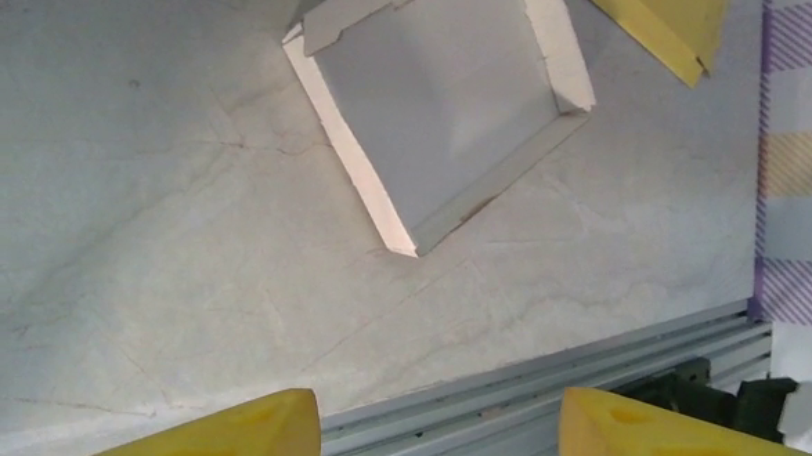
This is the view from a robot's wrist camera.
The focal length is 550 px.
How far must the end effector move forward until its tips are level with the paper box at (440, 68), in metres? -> About 0.291 metres along the axis.
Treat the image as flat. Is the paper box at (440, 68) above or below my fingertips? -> The paper box at (440, 68) appears above the fingertips in the image.
